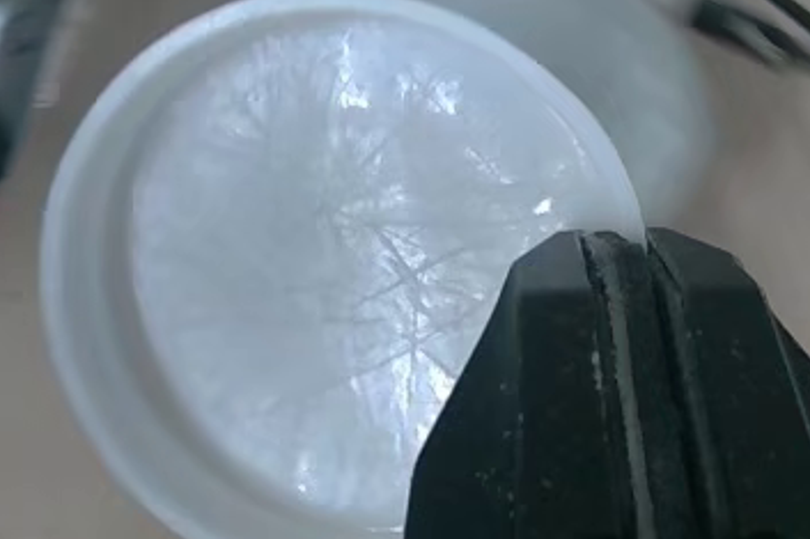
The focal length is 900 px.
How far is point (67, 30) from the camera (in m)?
0.312
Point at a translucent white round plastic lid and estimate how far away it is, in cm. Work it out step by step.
Pixel: (299, 198)
Edges: (136, 495), (473, 25)
Span in pixels = √((473 − 136)² + (495 − 25)²) = 578 px
Physical span ≈ 6.7 cm
Distance = focal length × physical span / span in pixels = 900 × 6.7 / 578 = 10.4 cm
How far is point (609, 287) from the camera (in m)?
0.078
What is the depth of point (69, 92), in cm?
29.9
